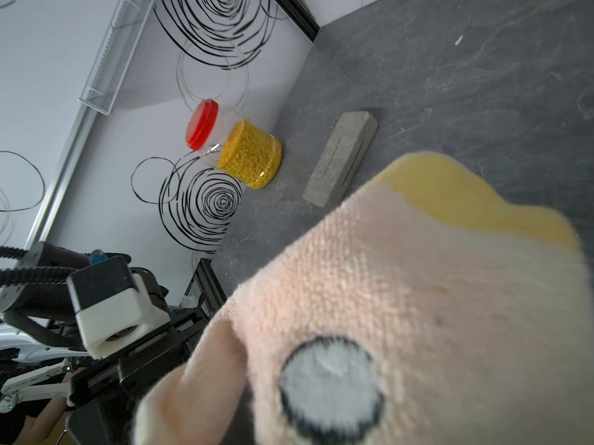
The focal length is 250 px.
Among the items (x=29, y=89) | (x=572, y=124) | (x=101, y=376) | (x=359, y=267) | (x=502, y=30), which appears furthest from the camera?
(x=29, y=89)

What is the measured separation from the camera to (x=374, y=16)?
524mm

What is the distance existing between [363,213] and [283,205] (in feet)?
1.592

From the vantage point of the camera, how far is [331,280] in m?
0.061

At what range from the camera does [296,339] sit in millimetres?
61

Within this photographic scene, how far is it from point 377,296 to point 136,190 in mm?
729

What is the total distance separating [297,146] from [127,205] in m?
0.462

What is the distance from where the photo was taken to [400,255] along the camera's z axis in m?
0.061

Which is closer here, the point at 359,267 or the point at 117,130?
the point at 359,267

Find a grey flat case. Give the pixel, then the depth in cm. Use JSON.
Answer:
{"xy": [341, 158], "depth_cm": 41.0}

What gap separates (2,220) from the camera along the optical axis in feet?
1.692

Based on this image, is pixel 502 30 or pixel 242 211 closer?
pixel 502 30

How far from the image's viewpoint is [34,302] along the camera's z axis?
0.193 m

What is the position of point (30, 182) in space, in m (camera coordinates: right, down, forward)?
(-0.583, -0.082, 0.520)

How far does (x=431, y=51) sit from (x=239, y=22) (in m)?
0.503

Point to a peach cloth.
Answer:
(421, 309)

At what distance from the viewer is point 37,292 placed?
19.2cm

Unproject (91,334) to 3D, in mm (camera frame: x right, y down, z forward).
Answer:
(-113, 57, 133)

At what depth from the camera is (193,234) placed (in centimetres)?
74.9
